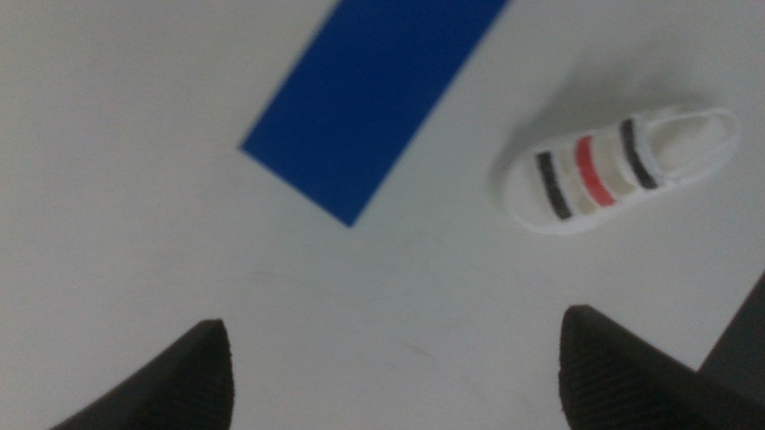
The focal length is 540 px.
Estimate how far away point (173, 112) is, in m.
0.385
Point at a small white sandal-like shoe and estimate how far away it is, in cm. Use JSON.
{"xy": [586, 173], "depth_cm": 30.3}
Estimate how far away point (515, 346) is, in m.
0.331
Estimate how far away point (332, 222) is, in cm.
35.7
